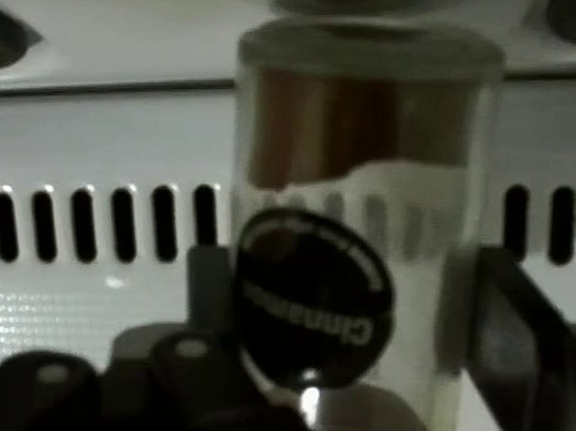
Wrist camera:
what is distance of the bottle at (372, 181) to the camera
(Unit: cm)
Answer: 13.8
What does the round black label at (316, 299) measure across? (Unit: cm)
Answer: 2.6
